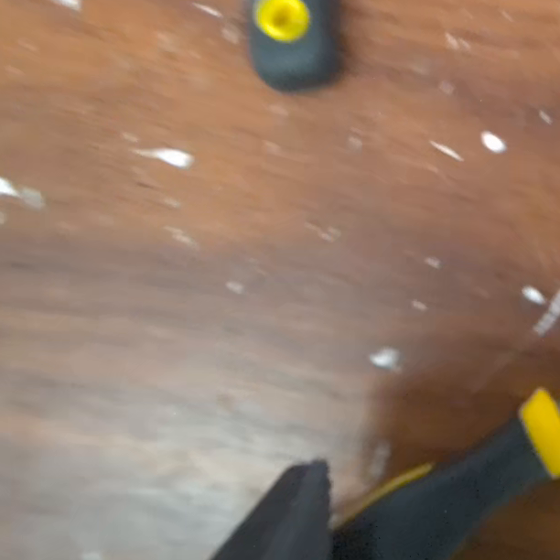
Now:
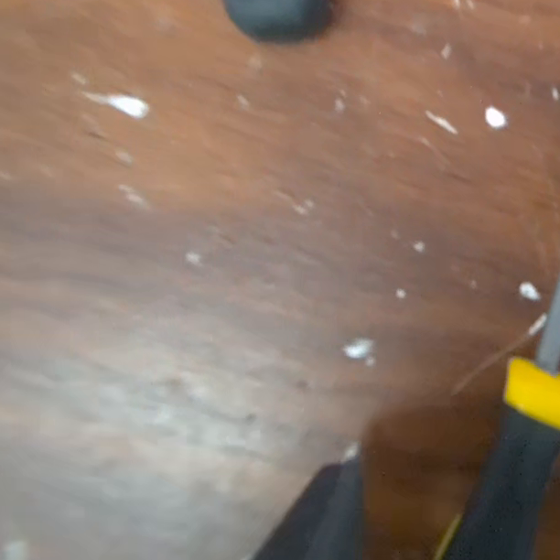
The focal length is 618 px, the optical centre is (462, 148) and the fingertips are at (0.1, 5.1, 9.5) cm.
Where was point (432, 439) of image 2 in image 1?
[452, 435]
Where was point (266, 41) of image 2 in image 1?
[289, 92]
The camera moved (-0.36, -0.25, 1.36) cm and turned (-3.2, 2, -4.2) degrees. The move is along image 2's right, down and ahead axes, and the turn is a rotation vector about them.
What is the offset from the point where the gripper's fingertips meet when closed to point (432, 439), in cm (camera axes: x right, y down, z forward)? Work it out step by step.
In image 1: (452, 435)
Lens distortion: small
Corrected for the turn = (452, 435) rotated by (3.2, -2, 4.2) degrees = (412, 392)
Shift in y = 392 - 439 = -47 px
Pixels from centre = 392 - 148 = 244 px
Depth = (focal length × move down - pixels from centre × move ahead) / shift = (618 × (-0.25) - 244 × 1.36) / (-47) = (-154.5 - 331.84) / (-47) = -486.34 / (-47) = 10.3 cm
Right of the camera ≈ -0.5 cm
Down from the camera ≈ 4.5 cm
Offset = (right, down, depth) - fingertips = (-0.5, 4.5, 10.3) - (0.1, 5.1, 9.5) = (-0.6, -0.6, 0.8) cm
Between the fingers? maybe
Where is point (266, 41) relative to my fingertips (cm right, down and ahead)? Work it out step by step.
In image 1: (289, 92)
Lens distortion: small
Corrected for the turn = (289, 92) rotated by (3.2, -2, 4.2) degrees = (270, 43)
Shift in x = 270 - 266 = 4 px, too small to triangulate
Estimated depth ≈ 10.5 cm
Right of the camera = (x - centre x) × depth / focal length = (266 - 462) × 10.5 / 618 = -3.3 cm
Down from the camera = (y - centre y) × depth / focal length = (41 - 148) × 10.5 / 618 = -1.8 cm
Offset = (right, down, depth) - fingertips = (-3.3, -1.8, 10.5) - (0.1, 5.1, 9.5) = (-3.4, -6.9, 1.0) cm
Between the fingers? no
